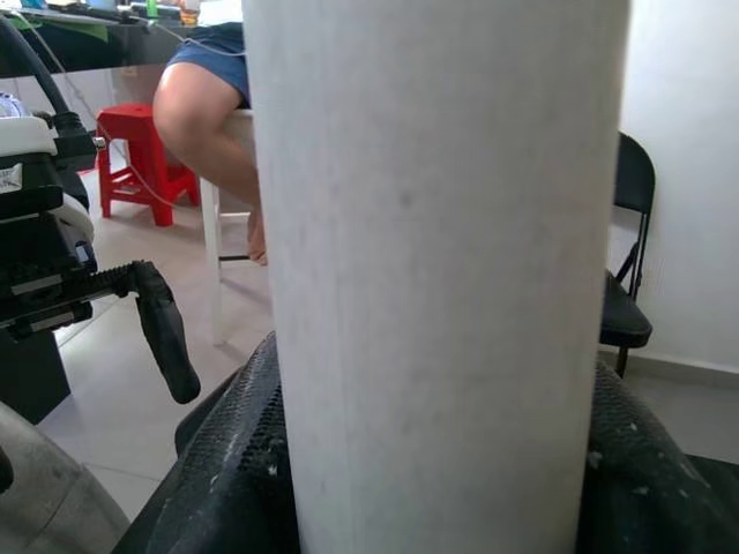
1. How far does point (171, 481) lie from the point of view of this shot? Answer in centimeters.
~6.0 cm
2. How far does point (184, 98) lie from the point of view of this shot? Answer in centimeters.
~93.6 cm
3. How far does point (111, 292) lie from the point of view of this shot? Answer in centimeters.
~22.4 cm
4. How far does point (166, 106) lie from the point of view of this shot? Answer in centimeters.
~93.6 cm
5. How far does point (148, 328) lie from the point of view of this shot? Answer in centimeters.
~22.1 cm
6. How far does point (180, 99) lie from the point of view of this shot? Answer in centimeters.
~93.5 cm
